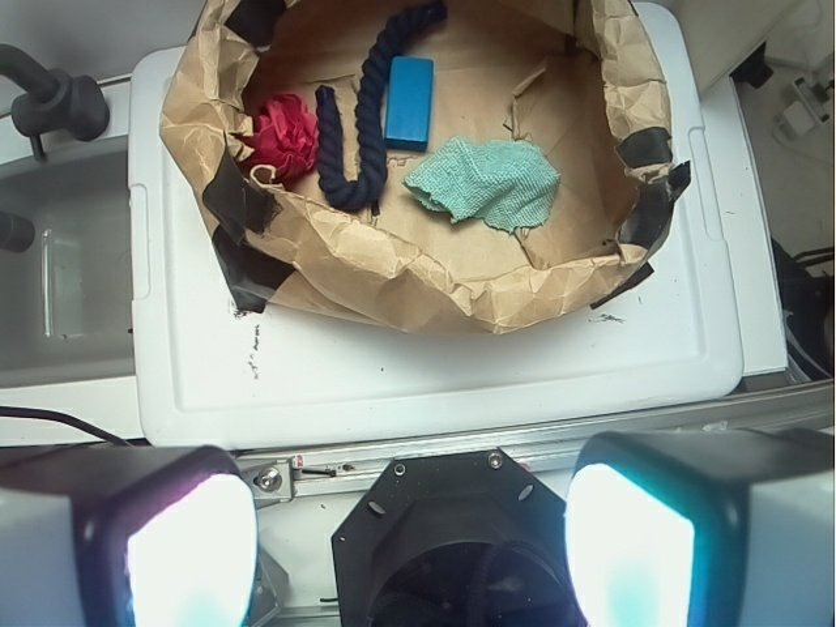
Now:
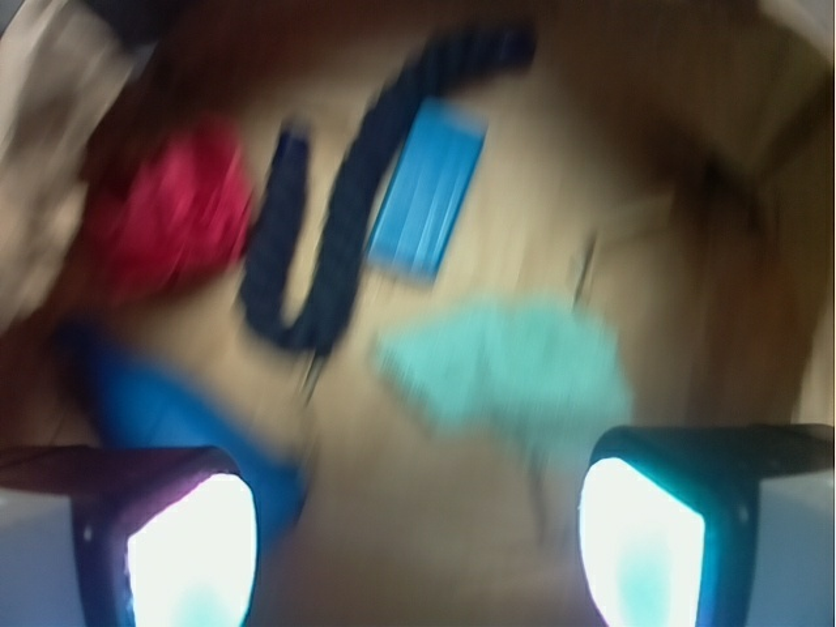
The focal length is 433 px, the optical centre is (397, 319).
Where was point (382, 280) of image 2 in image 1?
[403, 150]
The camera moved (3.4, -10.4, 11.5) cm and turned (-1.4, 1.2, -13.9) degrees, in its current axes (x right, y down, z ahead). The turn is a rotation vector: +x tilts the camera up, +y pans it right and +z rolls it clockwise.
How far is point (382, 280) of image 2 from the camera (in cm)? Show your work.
Same point in image 1: (403, 150)
Lens distortion: small
With the camera's turn undone = (403, 150) rotated by (1.4, -1.2, 13.9) degrees = (436, 143)
Shift in y = 143 − 280 = -137 px
Pixels from centre = 143 − 319 = -176 px
Depth = (focal length × move down − pixels from centre × move ahead) ÷ shift = (433 × (-10.4) − (-176) × 11.5) ÷ (-137) = (-4503.2 − (-2024)) ÷ (-137) = -2479.2 ÷ (-137) = 18.1 cm
